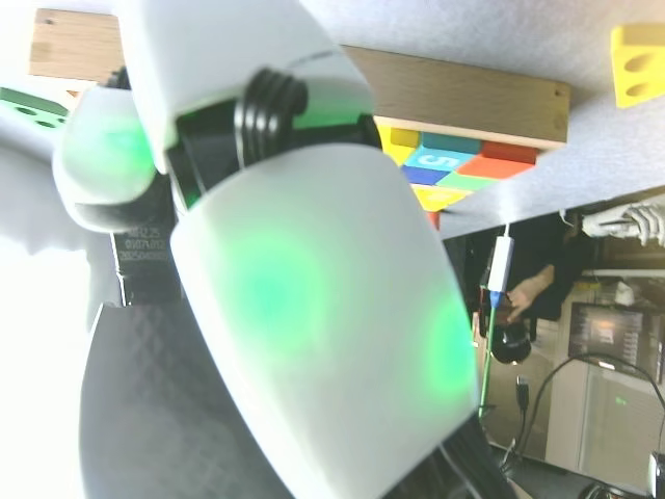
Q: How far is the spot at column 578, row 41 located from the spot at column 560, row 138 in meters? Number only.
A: 0.042
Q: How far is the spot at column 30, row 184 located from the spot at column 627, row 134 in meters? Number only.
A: 0.521
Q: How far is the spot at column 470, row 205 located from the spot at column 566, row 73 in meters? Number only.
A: 0.287
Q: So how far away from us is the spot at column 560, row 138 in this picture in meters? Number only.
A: 0.150
